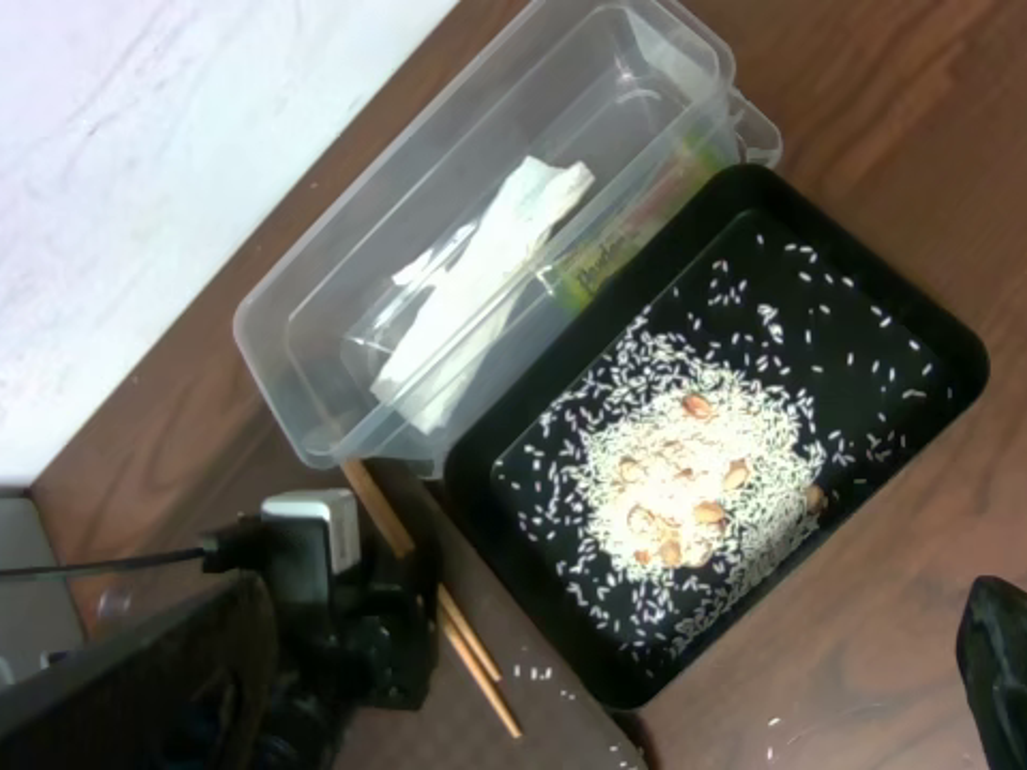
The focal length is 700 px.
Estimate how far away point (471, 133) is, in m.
0.473
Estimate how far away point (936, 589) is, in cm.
35.4
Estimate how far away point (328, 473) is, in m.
0.503
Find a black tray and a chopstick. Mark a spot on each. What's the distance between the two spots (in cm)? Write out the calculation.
Black tray: at (882, 328), depth ≈ 38.7 cm
Chopstick: at (458, 632), depth ≈ 44.3 cm
Offset across the image ≈ 31.3 cm
Depth offset = 44.3 − 38.7 = 5.6 cm
Total distance = √(offset across the image² + depth offset²) = √(31.3² + 5.6²) = 31.8 cm
